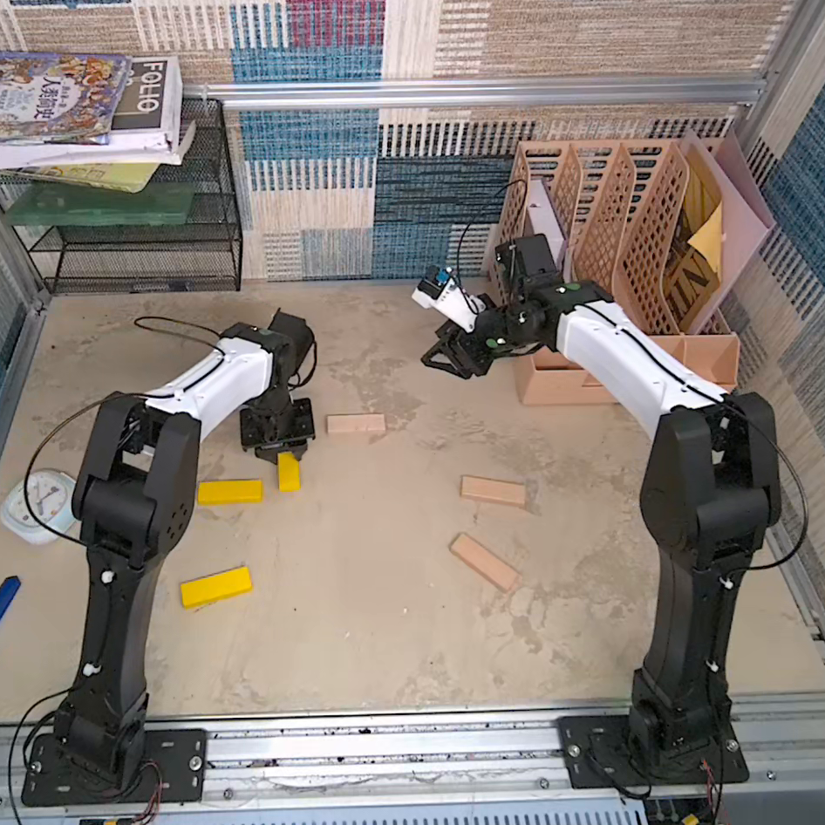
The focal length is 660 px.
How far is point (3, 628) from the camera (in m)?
0.85
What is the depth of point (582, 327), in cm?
67.0
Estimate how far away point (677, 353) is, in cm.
103.8
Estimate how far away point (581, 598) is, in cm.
86.9
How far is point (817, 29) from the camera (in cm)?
88.1
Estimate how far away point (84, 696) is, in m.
0.64
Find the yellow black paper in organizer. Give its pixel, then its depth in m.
(692, 269), 1.008 m
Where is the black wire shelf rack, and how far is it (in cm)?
(80, 228), 116.2 cm
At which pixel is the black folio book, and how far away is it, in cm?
(148, 129), 82.0 cm
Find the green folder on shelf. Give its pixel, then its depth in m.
(30, 203), 1.014 m
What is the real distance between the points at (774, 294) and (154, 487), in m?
0.94
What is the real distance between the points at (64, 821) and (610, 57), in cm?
118.0
